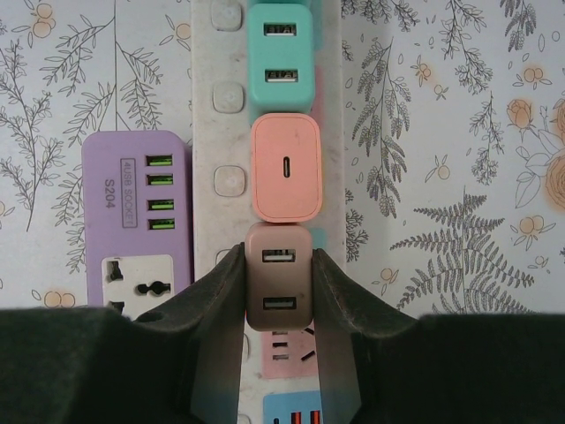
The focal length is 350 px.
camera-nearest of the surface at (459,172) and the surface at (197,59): the surface at (197,59)
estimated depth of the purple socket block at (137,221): 16.8 cm
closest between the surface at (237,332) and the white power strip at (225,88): the surface at (237,332)
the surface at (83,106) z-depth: 19.4 cm
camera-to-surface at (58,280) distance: 19.3 cm
